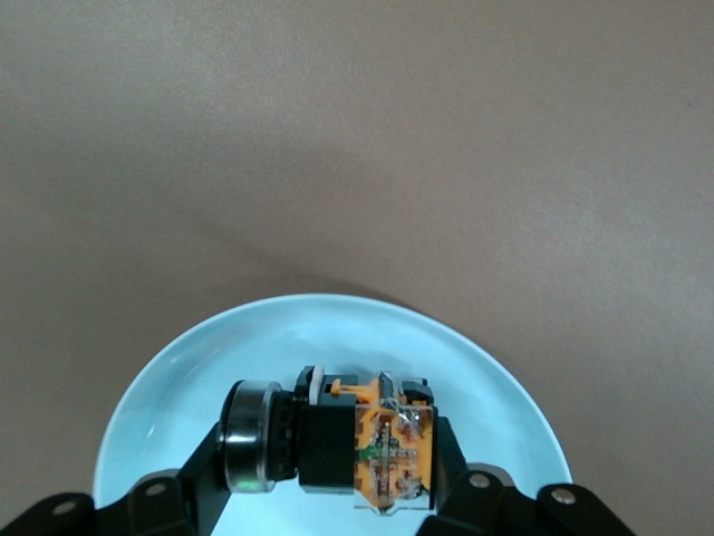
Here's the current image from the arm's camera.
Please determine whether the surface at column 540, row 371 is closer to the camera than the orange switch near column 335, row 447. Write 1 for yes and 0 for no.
0
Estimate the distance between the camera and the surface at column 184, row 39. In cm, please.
15.8cm.
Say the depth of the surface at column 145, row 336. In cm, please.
17.5cm.
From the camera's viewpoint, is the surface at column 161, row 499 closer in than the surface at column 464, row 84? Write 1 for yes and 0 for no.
1
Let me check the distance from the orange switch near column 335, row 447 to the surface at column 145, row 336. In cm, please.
9.3cm.
